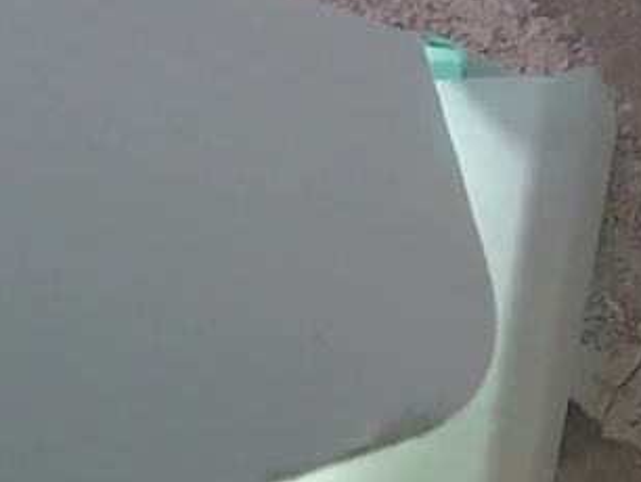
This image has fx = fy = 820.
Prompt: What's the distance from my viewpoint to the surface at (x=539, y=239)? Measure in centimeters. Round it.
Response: 9 cm

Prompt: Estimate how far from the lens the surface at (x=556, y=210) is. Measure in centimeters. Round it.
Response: 9 cm

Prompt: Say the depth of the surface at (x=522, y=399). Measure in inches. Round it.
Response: 3 in

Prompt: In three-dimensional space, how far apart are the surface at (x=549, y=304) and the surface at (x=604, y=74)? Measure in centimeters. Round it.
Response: 4 cm

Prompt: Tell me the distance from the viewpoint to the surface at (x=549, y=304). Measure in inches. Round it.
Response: 3 in

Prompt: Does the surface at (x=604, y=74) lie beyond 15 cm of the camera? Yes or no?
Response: no

